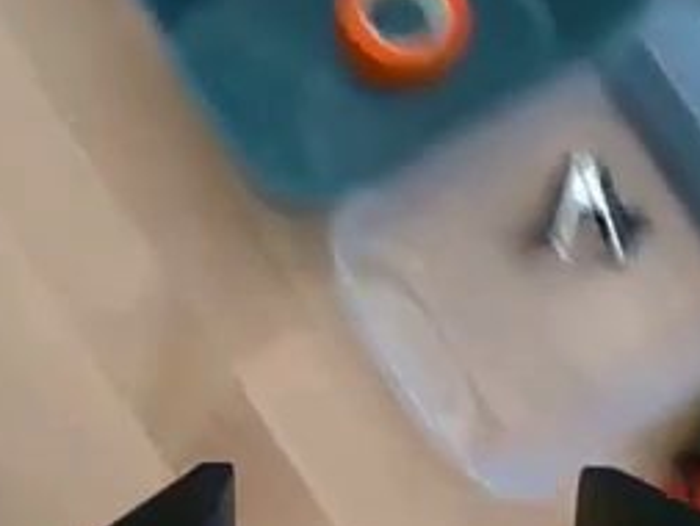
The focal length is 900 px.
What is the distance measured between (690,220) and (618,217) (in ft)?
0.143

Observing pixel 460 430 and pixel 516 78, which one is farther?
pixel 516 78

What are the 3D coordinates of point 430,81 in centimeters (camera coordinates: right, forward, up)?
(3.9, 45.2, 8.8)

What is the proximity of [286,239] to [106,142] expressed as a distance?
9.5 centimetres

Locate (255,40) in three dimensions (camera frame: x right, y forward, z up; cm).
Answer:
(-4.6, 44.4, 10.6)

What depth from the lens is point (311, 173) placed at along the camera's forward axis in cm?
43.7

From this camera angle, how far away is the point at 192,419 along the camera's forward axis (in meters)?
0.406

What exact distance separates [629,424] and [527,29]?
8.03 inches

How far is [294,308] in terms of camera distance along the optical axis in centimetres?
42.5

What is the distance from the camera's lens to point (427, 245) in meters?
0.440

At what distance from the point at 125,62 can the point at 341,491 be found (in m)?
0.227

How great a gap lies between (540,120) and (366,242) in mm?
109

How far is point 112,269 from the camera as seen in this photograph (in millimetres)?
415

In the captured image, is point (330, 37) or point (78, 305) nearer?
point (78, 305)

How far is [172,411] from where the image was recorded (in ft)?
1.331

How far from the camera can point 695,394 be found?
44.5 centimetres

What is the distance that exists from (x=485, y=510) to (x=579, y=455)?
0.054 metres

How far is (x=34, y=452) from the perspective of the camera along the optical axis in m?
0.392

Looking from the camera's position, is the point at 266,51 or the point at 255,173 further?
the point at 266,51

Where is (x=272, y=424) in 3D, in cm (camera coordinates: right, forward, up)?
(-3.6, 41.2, -7.5)

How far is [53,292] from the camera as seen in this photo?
40.8cm
